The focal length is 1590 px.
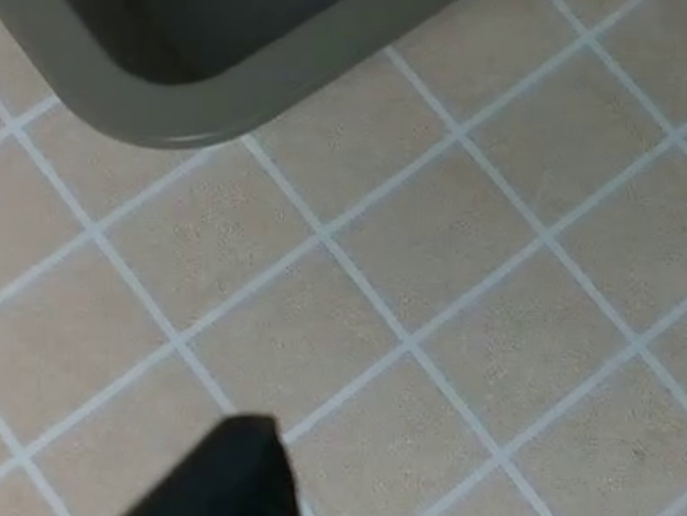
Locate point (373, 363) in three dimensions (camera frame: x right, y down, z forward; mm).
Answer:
(8, 28, 438)

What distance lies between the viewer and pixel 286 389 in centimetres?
43.8

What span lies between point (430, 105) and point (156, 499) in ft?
1.182

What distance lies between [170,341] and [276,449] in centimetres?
33.7

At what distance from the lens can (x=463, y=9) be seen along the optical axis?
46.5 cm

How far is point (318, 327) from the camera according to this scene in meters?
0.442

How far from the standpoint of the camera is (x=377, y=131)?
457mm

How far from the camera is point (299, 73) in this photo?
1.203ft

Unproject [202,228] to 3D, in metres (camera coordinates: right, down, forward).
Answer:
(-0.039, -0.008, 0.454)

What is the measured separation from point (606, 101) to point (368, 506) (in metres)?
0.132

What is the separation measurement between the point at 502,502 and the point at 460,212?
0.081m

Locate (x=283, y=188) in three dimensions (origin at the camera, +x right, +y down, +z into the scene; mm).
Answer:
(-17, -20, 455)

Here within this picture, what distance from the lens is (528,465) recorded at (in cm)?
42.6

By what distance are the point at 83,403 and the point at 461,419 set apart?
100 millimetres

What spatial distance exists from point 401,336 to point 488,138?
6.2cm

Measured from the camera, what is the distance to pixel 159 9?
472mm

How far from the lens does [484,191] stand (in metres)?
0.449

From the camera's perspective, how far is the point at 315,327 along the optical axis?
442 mm
